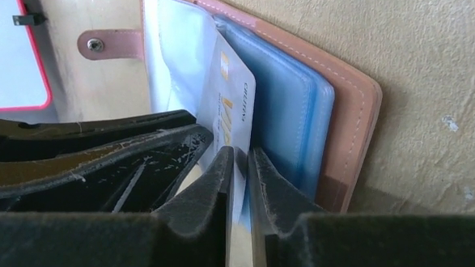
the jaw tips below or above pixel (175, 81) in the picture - below
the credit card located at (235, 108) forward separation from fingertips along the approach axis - 0.010 m
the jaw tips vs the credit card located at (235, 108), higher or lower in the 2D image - lower
